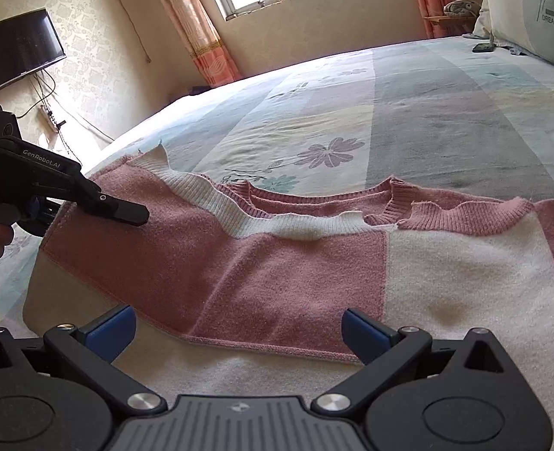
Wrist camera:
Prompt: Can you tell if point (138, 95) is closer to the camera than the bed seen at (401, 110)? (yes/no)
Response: no

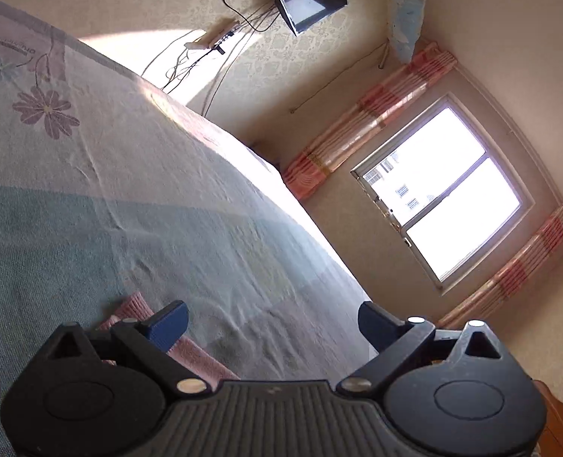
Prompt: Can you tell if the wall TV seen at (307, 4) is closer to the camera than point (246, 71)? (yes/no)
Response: yes

